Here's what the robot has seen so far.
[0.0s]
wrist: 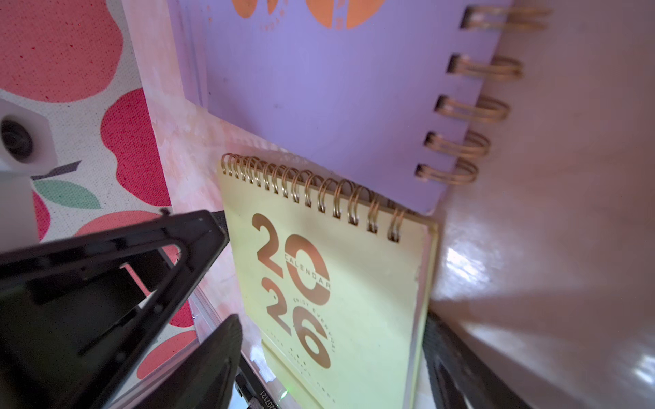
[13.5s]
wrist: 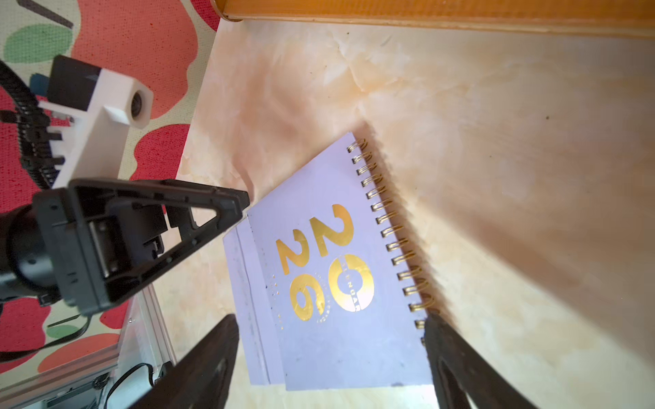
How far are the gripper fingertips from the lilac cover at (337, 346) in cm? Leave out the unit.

8.7

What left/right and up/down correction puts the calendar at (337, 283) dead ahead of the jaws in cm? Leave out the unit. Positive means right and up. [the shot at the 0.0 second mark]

(0.3, 0.7)

